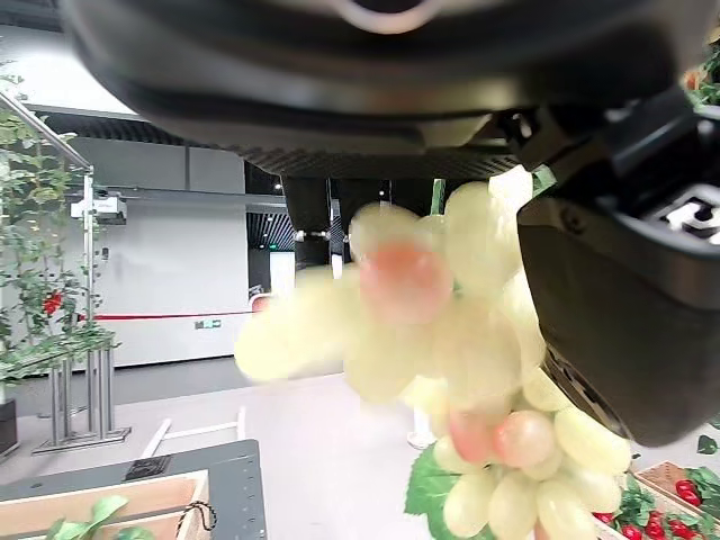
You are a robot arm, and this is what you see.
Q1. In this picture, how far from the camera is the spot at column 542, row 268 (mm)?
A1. 71

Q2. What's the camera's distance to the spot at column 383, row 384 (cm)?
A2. 9.2

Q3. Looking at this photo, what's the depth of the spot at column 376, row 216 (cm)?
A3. 9.7

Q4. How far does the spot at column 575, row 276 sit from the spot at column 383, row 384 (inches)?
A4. 2.1

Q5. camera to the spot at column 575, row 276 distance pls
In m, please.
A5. 0.063

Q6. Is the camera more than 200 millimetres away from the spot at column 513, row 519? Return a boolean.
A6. false

